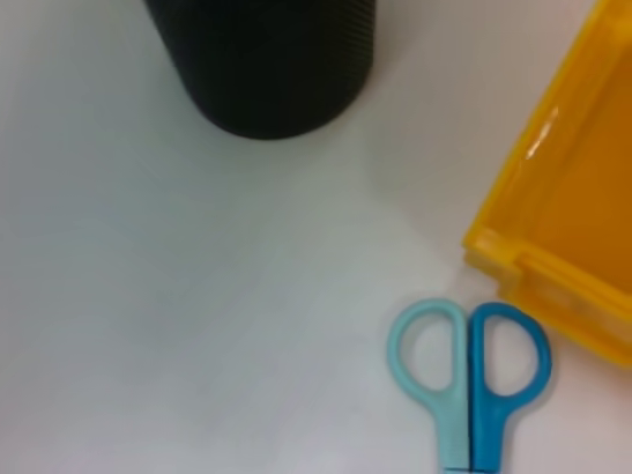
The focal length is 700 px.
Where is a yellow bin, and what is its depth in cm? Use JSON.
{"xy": [551, 231], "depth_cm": 24.1}
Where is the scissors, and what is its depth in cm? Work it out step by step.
Location: (471, 415)
Endpoints: (399, 386), (545, 386)
Size in the image = 545 − 399 = 146 px
True size ≈ 4.6 cm
Depth = focal length × true size ÷ size in the image = 700 × 4.6 ÷ 146 = 22.1 cm
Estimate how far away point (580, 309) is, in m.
0.197
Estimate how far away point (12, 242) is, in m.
0.270
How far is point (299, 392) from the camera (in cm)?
23.8
